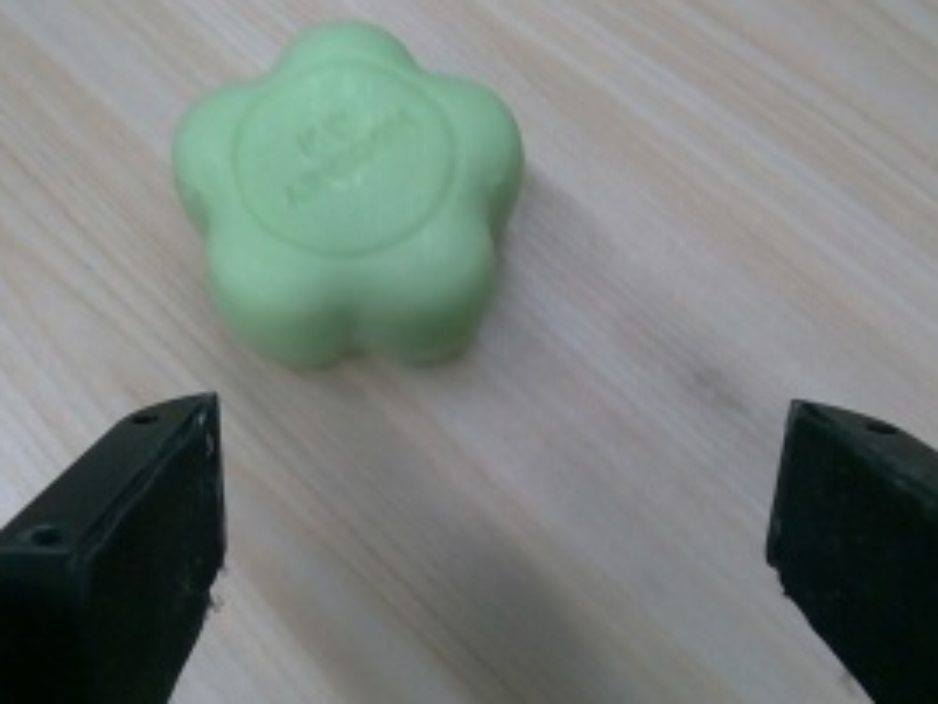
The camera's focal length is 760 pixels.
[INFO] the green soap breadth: 6.1 centimeters
